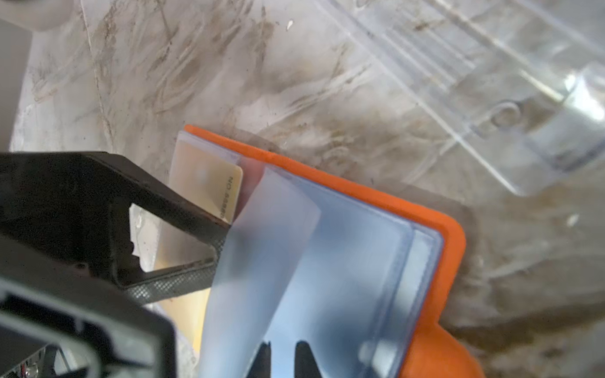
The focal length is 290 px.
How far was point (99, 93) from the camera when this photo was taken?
9.09 inches

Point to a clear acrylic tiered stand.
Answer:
[504,69]

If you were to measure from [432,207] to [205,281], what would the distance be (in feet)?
0.290

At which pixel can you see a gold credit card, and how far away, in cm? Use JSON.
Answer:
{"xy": [205, 186], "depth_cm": 14.1}

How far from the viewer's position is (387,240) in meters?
0.095

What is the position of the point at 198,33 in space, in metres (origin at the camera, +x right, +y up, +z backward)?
(-0.059, 0.082, -0.162)

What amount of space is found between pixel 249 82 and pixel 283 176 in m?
0.051

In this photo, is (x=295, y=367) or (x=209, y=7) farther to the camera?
(x=209, y=7)

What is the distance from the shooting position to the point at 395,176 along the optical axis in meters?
0.102

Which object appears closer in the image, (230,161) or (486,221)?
(486,221)

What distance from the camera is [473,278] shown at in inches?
3.52

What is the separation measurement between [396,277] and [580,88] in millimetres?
66

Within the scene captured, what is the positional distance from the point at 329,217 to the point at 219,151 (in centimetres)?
6.5

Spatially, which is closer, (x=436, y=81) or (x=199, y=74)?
(x=436, y=81)

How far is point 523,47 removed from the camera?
0.085m

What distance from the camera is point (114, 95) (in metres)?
0.216

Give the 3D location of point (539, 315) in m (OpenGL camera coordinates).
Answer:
(0.062, -0.031, -0.081)

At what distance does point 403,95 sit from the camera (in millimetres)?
101

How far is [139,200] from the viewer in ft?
0.367
